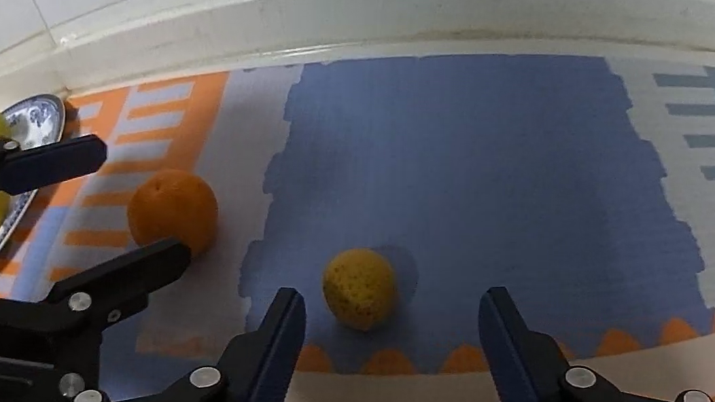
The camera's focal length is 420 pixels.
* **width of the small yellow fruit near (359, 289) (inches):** 1.0
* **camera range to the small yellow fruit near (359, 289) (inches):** 5.2
